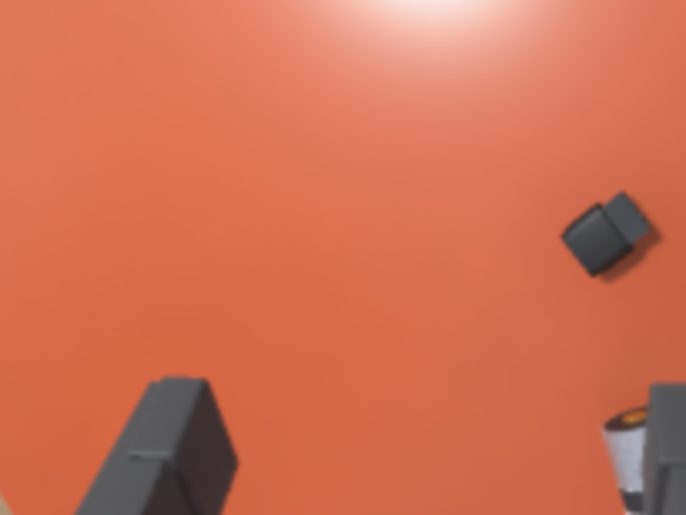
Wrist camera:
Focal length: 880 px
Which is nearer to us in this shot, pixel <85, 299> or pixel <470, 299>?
pixel <470, 299>
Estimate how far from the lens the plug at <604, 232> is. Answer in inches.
14.7
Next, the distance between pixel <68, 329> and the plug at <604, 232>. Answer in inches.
11.4
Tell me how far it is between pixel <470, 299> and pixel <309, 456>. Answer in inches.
4.8
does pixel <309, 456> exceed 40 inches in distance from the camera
no
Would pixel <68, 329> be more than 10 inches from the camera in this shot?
yes
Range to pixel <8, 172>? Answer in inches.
19.7
